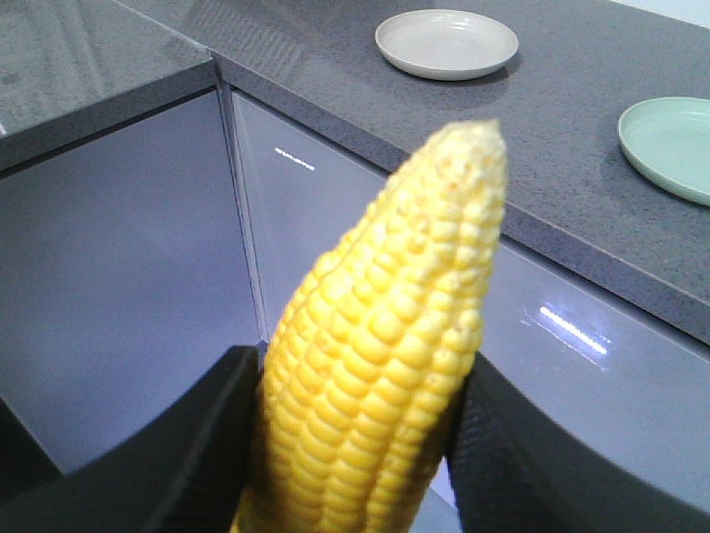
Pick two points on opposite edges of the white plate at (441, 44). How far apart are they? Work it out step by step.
Physical size ≈ 20.2 cm
Edge pixels: (377, 44), (517, 44)
Size in the image = 517 - 377 = 140 px
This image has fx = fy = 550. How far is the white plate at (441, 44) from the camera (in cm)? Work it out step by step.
Depth = focal length * physical size / size in the image = 550 * 20.2 / 140 = 79.4 cm
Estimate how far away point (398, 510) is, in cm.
10.1
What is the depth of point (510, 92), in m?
0.734
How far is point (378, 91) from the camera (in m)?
0.739
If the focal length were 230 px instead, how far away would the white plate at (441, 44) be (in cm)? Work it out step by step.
Depth = focal length * physical size / size in the image = 230 * 20.2 / 140 = 33.2 cm
